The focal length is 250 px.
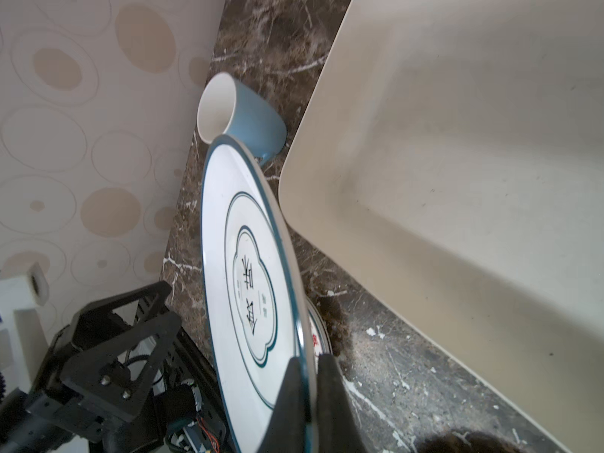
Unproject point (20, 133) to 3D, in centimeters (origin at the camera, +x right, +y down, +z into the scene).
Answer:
(-46.3, -14.5, 43.9)

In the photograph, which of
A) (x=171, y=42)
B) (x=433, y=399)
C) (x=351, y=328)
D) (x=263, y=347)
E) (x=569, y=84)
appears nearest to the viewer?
(x=263, y=347)

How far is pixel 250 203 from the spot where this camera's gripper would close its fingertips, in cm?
8.3

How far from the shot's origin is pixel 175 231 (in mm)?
586

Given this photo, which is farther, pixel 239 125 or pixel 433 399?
pixel 239 125

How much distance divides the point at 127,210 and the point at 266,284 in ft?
1.917

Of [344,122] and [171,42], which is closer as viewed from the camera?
[344,122]

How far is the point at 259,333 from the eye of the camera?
0.499 feet

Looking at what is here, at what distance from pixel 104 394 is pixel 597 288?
0.380 metres

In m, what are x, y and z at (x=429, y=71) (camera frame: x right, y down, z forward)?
(0.132, -0.150, 0.255)

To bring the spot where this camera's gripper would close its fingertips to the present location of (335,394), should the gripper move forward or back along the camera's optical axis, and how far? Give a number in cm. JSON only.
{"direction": "back", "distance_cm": 2.2}

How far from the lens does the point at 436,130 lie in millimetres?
244

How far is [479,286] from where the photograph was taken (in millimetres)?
220

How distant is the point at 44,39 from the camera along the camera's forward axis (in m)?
0.425

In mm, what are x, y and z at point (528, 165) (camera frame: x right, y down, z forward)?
(190, -48, 203)

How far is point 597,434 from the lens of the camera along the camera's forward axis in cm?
16.5

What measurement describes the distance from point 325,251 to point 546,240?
17.9 centimetres

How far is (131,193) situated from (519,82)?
0.677 metres

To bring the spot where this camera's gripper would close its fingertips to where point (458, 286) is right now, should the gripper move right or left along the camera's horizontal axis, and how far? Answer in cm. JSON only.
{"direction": "right", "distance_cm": 14.2}

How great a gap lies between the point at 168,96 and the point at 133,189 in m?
0.207

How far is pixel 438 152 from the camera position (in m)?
0.242

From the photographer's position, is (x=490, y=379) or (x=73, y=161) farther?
(x=73, y=161)

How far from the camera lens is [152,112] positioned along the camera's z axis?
0.559m

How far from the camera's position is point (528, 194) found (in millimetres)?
202

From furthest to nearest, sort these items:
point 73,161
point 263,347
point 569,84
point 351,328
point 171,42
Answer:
1. point 171,42
2. point 73,161
3. point 351,328
4. point 569,84
5. point 263,347

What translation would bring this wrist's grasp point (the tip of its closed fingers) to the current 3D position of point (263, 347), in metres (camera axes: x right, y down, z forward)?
(-0.025, 0.015, 0.052)

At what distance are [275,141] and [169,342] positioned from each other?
26.6 cm
